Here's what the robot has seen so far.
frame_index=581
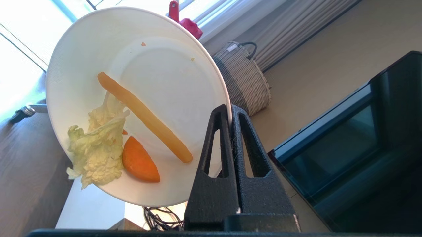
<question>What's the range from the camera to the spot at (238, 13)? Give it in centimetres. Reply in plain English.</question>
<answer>Estimated at 121.6 cm.</answer>
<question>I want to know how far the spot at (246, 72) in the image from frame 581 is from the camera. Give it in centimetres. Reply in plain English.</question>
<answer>Close to 116.4 cm.</answer>
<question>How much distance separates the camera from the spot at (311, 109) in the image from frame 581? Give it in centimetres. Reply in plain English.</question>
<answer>Close to 102.7 cm.</answer>
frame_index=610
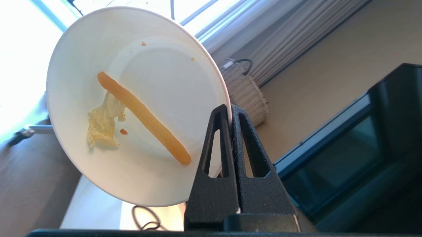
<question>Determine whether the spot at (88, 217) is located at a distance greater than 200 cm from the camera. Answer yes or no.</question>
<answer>no</answer>
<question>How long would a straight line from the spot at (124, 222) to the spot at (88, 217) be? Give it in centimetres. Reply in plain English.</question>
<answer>Around 20.9 cm.</answer>
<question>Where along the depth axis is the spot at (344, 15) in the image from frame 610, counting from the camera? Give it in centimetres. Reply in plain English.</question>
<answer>About 128.9 cm.</answer>
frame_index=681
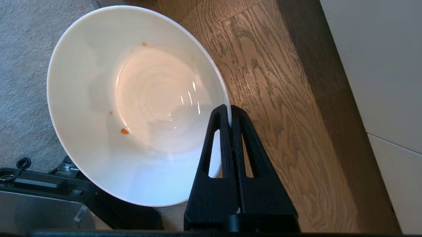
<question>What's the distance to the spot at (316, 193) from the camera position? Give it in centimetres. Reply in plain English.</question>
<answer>Somewhere near 68.4 cm.</answer>
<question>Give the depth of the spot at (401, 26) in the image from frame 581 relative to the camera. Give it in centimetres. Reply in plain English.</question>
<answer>It's about 101.1 cm away.</answer>
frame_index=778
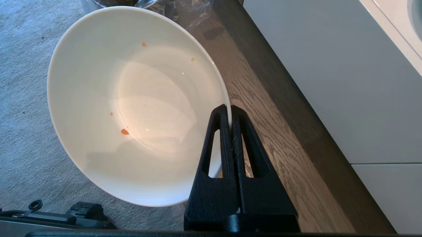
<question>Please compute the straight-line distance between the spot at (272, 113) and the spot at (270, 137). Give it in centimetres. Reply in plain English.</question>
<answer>Just about 8.5 cm.</answer>
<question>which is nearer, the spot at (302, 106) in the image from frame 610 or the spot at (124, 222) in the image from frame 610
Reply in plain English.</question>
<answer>The closer one is the spot at (124, 222) in the image from frame 610.</answer>
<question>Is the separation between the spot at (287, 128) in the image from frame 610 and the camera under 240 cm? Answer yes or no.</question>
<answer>yes</answer>
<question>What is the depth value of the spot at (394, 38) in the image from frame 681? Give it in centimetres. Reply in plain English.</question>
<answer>It's about 32.2 cm away.</answer>
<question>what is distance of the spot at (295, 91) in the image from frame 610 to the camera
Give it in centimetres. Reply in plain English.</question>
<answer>About 124.4 cm.</answer>
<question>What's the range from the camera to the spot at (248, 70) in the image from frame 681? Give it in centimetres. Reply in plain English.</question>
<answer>The depth is 59.4 cm.</answer>
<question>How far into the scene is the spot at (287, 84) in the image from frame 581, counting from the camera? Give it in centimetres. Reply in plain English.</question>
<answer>Its depth is about 122.2 cm.</answer>
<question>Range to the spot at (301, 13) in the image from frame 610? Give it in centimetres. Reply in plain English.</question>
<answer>124.3 cm or so.</answer>
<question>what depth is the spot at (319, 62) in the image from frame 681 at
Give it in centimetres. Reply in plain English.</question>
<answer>Estimated at 58.6 cm.</answer>
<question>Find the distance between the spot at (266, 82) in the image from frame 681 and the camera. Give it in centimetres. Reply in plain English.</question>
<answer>60.0 cm from the camera.</answer>
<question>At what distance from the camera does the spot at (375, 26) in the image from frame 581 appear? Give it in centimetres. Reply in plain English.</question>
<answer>About 110.8 cm.</answer>
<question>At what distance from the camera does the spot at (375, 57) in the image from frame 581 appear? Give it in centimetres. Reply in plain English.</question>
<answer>It's about 99.5 cm away.</answer>
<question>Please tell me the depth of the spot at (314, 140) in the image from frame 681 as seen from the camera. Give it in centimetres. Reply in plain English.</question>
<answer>The camera is 64.1 cm from the spot at (314, 140) in the image from frame 681.</answer>
